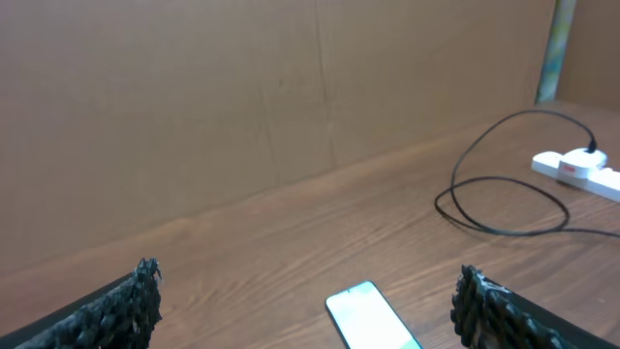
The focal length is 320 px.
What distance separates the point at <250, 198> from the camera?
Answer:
about 73.4 cm
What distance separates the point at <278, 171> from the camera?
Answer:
about 74.3 cm
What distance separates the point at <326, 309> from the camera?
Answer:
about 43.2 cm
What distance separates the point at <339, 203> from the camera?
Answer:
about 65.6 cm
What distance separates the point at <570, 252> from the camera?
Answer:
about 45.4 cm
